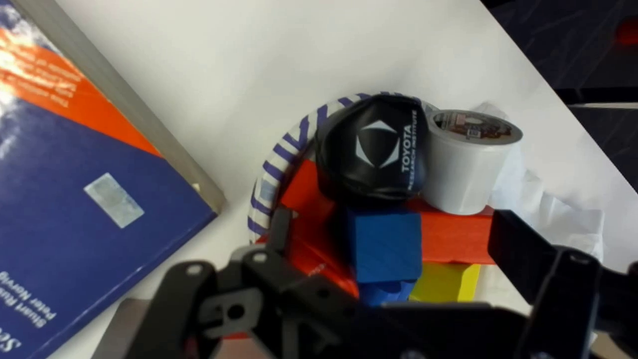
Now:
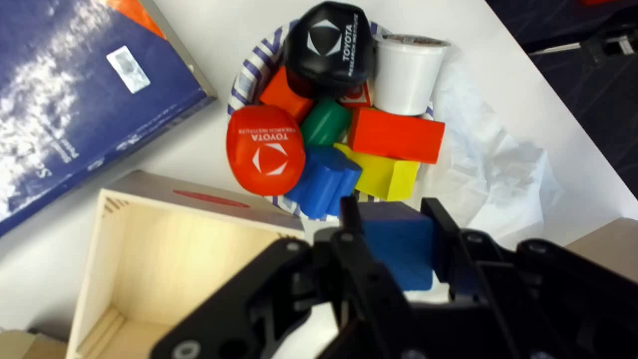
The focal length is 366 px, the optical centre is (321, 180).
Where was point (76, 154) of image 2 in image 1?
[52, 315]
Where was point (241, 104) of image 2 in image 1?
[264, 217]
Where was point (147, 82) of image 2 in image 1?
[140, 212]
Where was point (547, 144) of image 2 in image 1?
[593, 200]
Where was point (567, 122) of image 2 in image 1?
[613, 174]
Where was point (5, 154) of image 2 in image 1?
out of view
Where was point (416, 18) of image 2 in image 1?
[450, 80]
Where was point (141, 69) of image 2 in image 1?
[131, 197]
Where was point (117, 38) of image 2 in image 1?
[96, 163]
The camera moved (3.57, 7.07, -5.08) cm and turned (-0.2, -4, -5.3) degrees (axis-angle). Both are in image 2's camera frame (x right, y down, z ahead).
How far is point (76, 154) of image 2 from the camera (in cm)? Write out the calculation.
Match in image 1: (52, 315)
Lens distortion: small
With the camera's turn undone = (52, 315) rotated by (0.2, 4, 5.3) degrees = (79, 284)
Parallax in y = 284 - 154 = 130 px
Pixels from centre = 284 - 180 = 104 px
Depth = (focal length * move down - pixels from centre * move ahead) / parallax = (366 * 7.07 - 104 * (-5.08)) / 130 = (2587.62 - (-528.32)) / 130 = 3115.94 / 130 = 24.0 cm
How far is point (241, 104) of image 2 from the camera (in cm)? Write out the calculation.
Match in image 1: (264, 217)
Lens distortion: small
With the camera's turn undone = (264, 217) rotated by (0.2, 4, 5.3) degrees = (287, 211)
Parallax in y = 211 - 104 = 107 px
Pixels from centre = 211 - 180 = 31 px
Depth = (focal length * move down - pixels from centre * move ahead) / parallax = (366 * 7.07 - 31 * (-5.08)) / 107 = (2587.62 - (-157.48)) / 107 = 2745.1 / 107 = 25.7 cm
